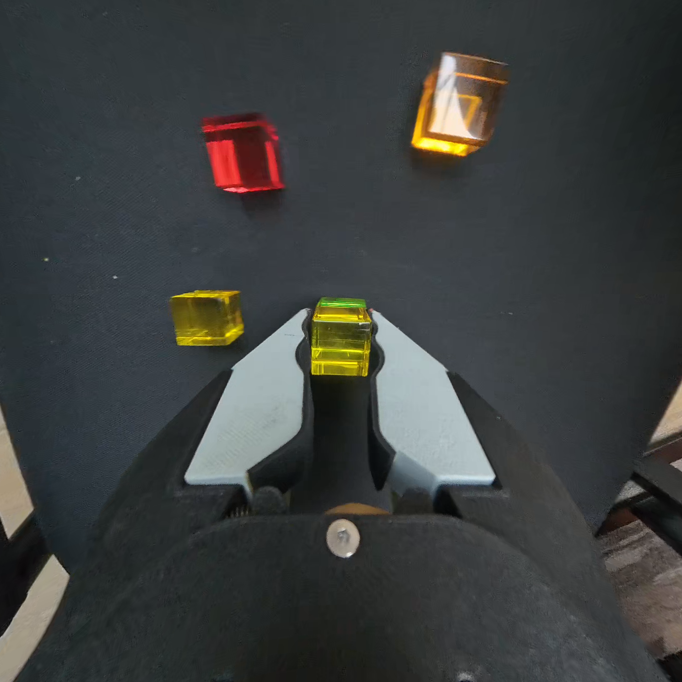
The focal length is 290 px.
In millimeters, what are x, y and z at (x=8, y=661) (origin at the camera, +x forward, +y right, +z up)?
(918, -1067, -1029)

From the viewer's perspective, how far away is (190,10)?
116 mm

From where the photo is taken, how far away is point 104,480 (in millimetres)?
190

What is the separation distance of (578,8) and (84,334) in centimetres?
28.0

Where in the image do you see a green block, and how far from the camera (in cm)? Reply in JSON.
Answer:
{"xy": [341, 303], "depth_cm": 14.2}

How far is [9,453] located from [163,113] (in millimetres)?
231

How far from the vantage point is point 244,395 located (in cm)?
8.4

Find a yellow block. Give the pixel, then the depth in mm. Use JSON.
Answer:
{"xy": [340, 341], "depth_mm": 119}

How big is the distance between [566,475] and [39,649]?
258 millimetres

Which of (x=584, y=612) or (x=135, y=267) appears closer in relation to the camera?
(x=584, y=612)

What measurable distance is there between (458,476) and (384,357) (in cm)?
4.6

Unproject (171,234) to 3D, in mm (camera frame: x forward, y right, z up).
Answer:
(147, -87, 55)

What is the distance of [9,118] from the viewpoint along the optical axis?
132 mm

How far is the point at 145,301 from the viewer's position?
0.520 feet

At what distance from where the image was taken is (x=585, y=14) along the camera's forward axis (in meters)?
0.115

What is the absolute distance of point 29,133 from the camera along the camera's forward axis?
0.134 meters

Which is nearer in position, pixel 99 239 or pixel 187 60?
pixel 187 60

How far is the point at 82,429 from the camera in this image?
0.595ft

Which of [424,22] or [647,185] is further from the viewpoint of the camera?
[647,185]

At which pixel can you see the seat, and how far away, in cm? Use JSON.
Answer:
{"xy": [111, 221], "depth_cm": 14.6}
